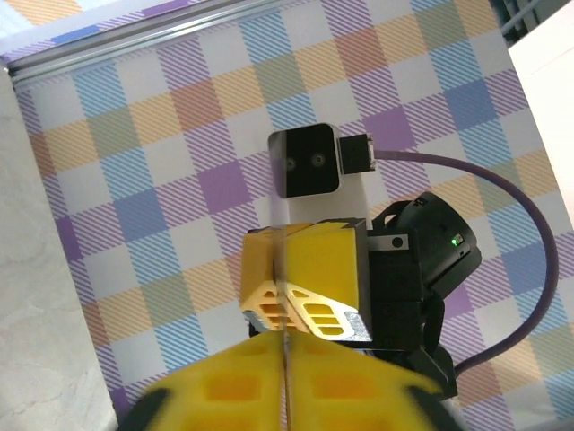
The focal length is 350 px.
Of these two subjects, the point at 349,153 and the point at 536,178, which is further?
the point at 536,178

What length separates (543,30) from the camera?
1.986m

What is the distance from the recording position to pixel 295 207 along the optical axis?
0.216 meters

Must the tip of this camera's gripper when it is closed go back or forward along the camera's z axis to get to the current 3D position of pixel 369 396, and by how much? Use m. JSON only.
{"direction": "back", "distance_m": 0.030}

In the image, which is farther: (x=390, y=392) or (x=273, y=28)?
(x=273, y=28)

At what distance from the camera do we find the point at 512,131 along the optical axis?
0.730 m

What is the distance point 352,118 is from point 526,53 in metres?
2.106

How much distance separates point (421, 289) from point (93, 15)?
2.400ft

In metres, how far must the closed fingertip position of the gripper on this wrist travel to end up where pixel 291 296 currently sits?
0.039

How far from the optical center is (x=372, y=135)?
0.723 metres

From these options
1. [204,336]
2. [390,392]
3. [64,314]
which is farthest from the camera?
[204,336]

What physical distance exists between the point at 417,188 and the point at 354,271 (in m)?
0.639

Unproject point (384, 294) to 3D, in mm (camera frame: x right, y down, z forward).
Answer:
(55, 41, 187)

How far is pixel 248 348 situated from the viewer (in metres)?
0.079

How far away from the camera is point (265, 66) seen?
721 millimetres

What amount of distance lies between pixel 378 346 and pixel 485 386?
0.704 meters

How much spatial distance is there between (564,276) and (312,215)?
0.776 m

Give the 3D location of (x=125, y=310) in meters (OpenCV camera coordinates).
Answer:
(-0.310, 0.185, 0.692)

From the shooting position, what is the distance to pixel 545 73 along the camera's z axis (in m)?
1.996

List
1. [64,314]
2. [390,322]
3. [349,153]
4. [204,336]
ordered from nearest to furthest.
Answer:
[390,322]
[349,153]
[64,314]
[204,336]

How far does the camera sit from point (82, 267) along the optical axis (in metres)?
0.692

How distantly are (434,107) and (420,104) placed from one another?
0.101 ft

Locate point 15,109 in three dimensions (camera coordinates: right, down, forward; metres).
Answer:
(-0.467, -0.187, 0.610)

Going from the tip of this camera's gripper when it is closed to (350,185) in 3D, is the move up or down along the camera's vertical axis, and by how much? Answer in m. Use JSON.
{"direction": "up", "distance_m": 0.054}

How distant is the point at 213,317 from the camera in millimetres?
698

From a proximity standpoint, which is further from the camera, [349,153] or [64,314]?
[64,314]

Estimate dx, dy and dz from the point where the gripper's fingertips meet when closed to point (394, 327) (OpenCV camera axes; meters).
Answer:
(0.057, 0.022, 0.087)
